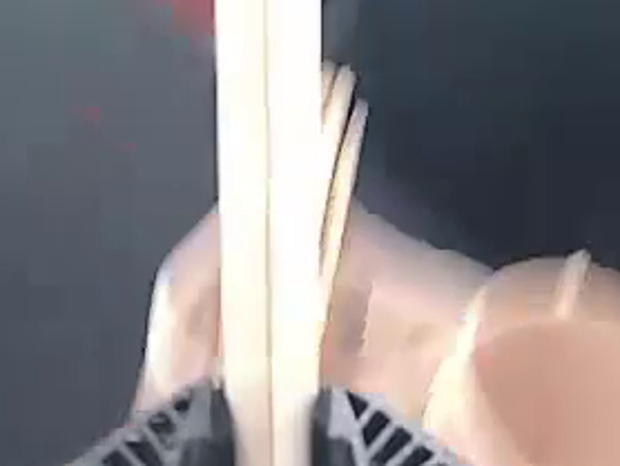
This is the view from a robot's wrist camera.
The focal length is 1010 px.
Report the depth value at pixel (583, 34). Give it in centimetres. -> 79.7 centimetres
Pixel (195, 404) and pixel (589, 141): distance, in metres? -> 0.775 metres
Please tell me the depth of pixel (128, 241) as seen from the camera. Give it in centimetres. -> 44.7 centimetres
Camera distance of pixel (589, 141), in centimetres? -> 84.3 centimetres
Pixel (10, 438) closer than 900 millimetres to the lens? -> yes
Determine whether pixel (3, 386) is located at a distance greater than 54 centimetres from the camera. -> no
